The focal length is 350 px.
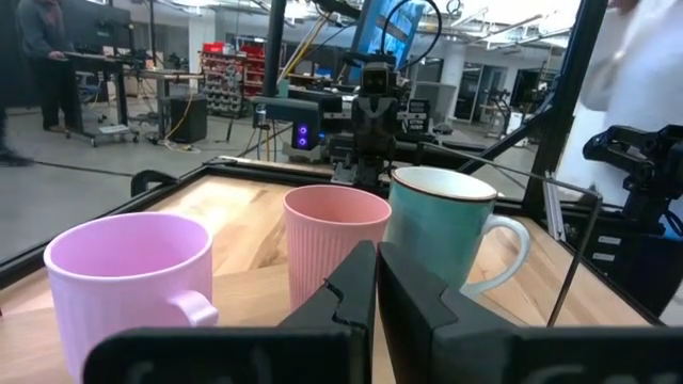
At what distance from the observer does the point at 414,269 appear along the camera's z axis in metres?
0.084

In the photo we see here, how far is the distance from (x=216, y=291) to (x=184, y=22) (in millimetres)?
5822

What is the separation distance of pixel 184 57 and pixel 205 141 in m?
1.513

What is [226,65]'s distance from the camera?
527.4 cm

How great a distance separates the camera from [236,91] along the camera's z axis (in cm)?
543.6

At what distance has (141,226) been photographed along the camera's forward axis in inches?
9.75

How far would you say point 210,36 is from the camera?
5.208 meters

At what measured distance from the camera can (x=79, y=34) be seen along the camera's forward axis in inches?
148.70

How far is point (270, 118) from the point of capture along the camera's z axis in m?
1.177

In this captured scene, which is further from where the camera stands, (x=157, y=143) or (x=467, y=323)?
(x=157, y=143)

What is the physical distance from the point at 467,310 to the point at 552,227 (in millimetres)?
744

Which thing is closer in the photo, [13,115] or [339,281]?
[339,281]

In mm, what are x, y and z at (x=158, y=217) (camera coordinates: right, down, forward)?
(-136, 16, 251)

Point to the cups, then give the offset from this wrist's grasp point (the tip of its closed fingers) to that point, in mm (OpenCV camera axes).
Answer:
(335, 237), offset (-16, 10, 128)

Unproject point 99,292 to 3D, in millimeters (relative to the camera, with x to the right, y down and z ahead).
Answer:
(-126, 50, 176)

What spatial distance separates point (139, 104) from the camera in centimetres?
512.2

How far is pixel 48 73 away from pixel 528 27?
589.0cm

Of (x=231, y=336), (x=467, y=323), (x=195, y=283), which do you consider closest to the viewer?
(x=231, y=336)
